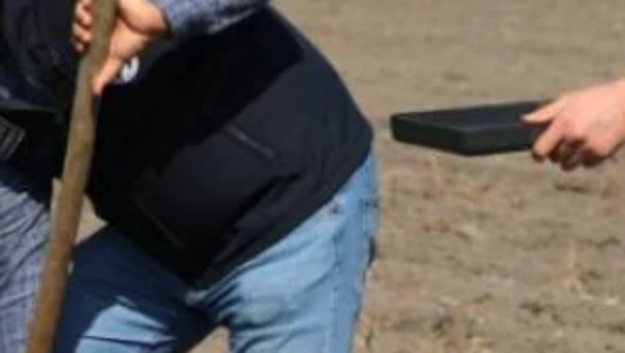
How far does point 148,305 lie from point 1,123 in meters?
0.41

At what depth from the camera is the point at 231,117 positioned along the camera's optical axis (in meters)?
4.13

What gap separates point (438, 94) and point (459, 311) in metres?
4.58

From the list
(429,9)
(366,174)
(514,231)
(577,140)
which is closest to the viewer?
(577,140)

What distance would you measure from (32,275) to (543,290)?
11.9 feet

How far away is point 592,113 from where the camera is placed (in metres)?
3.59

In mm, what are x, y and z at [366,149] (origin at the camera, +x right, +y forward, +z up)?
(87, 4269, 44)

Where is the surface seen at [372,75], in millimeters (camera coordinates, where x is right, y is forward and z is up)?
(290, 12691, 488)

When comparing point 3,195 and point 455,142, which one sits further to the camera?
point 3,195

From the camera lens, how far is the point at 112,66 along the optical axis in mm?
3880

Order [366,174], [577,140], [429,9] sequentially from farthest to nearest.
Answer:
[429,9] → [366,174] → [577,140]

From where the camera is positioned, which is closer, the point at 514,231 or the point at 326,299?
the point at 326,299

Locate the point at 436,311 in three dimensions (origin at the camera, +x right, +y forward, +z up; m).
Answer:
(0.35, 7.47, -0.38)

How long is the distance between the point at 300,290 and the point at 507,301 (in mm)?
3519

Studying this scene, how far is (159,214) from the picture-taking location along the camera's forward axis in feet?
13.7

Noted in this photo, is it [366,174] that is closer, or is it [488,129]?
[488,129]

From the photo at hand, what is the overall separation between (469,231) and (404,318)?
1.26 metres

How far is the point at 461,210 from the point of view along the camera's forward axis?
901cm

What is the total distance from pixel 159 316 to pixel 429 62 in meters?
8.91

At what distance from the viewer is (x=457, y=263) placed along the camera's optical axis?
26.8 feet

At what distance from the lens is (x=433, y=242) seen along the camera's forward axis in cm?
848

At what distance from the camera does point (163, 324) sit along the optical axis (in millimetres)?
4414

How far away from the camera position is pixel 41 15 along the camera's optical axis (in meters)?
4.05
